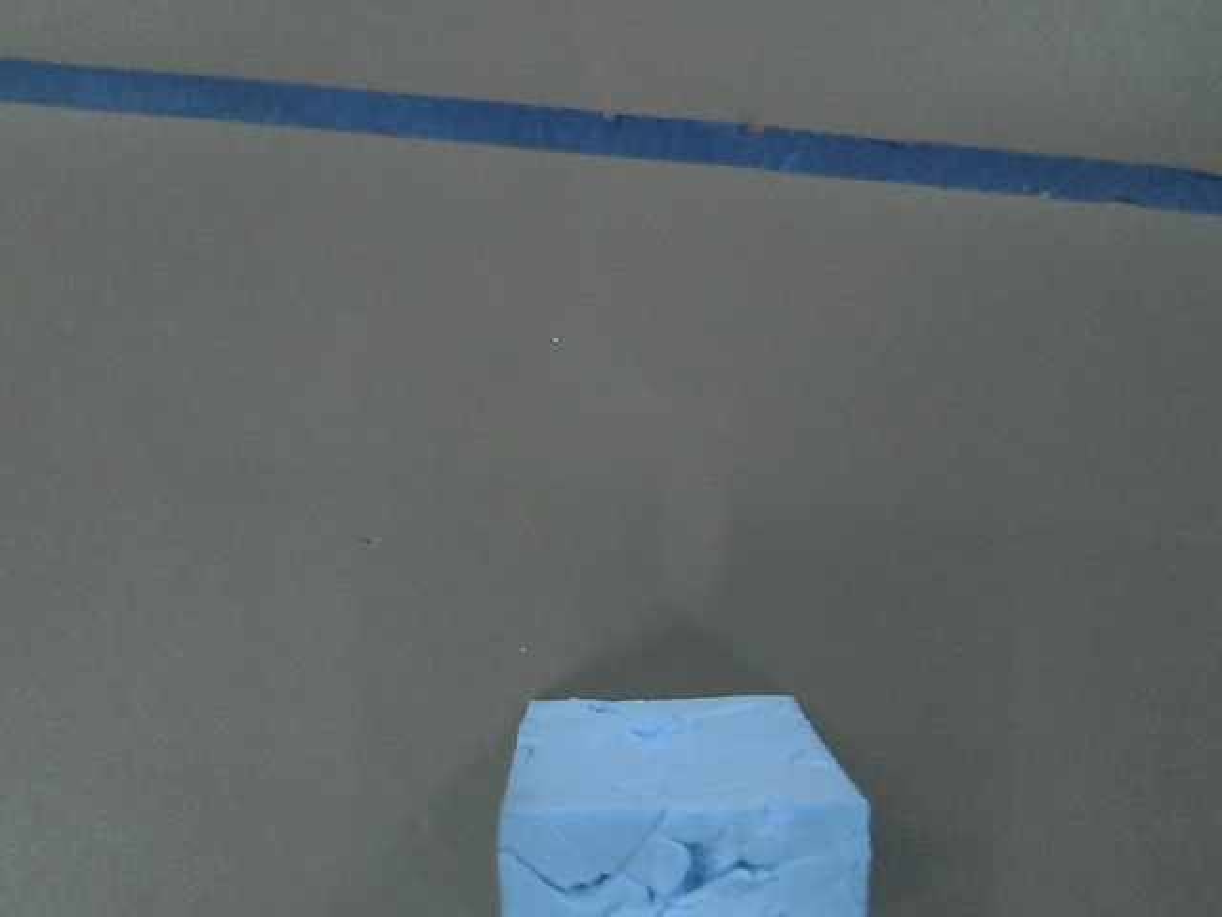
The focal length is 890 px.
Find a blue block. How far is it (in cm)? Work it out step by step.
Position in the image: (707, 807)
Edge pixels: (503, 807), (867, 807)
Size in the image = 867 - 503 = 364 px
Actual size ≈ 5.9 cm
Distance = focal length * actual size / size in the image = 890 * 5.9 / 364 = 14.4 cm
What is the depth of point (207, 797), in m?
0.203
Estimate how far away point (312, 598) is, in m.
0.203
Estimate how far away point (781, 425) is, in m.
0.204
